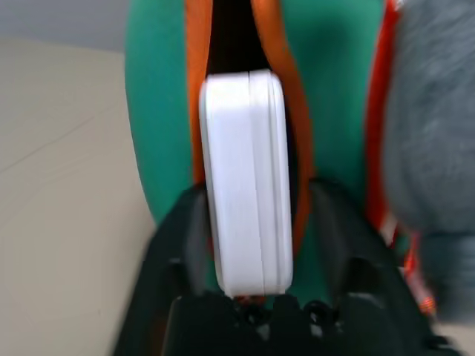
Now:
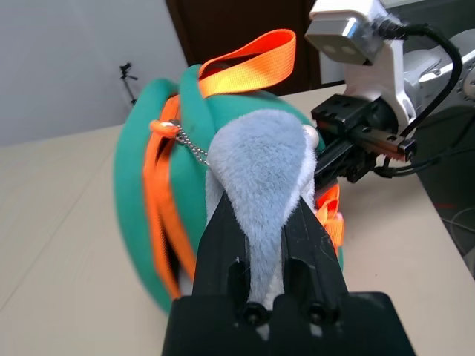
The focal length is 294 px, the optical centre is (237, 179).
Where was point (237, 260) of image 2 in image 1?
on the gripper
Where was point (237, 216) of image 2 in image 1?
moved
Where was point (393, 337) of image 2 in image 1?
on the gripper
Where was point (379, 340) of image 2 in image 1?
on the gripper
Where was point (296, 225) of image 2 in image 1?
on the gripper
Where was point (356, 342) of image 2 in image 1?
on the gripper
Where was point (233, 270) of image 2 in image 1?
on the gripper
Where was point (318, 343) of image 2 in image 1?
on the gripper
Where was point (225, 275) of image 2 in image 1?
on the gripper
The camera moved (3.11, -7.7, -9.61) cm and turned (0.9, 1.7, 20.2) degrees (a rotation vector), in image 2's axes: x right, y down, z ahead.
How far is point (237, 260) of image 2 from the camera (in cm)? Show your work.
Match in image 1: it moves with the camera, so can't triangulate
Depth ≈ 8.3 cm
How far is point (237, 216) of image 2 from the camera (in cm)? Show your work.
Match in image 1: it moved, so can't triangulate
Depth ≈ 10.1 cm
